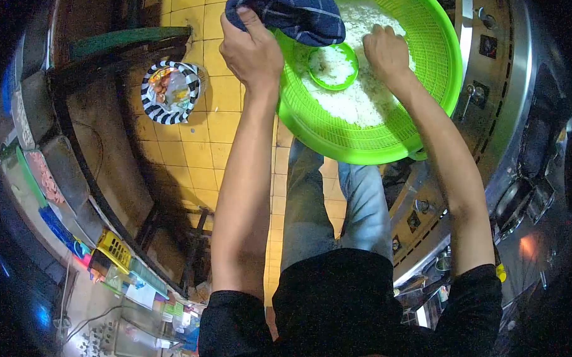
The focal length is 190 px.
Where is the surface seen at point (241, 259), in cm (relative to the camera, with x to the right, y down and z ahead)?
(-5.3, 9.9, 21.6)

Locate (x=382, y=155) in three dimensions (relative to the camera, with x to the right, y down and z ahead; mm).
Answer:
(184, -44, 334)

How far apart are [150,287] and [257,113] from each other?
2.834 feet

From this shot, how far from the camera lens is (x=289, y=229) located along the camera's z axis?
0.594 meters

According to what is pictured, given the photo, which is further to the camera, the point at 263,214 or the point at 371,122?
the point at 371,122

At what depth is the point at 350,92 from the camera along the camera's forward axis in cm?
38.6

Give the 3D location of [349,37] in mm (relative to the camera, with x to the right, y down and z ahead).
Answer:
(147, -320, 337)

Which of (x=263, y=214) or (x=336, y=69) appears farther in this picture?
(x=336, y=69)

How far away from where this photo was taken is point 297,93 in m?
0.361

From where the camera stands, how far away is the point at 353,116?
0.399 meters

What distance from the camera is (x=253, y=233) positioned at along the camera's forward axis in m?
0.226

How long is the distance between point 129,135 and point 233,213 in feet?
4.122

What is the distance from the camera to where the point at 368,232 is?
0.495m

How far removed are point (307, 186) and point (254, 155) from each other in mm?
452

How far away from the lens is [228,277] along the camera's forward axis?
21.0cm

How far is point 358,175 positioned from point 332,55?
17.27 inches

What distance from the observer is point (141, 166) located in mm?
1091

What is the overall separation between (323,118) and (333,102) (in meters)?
0.059

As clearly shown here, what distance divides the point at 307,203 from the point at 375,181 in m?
0.240

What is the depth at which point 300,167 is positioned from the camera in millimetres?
711
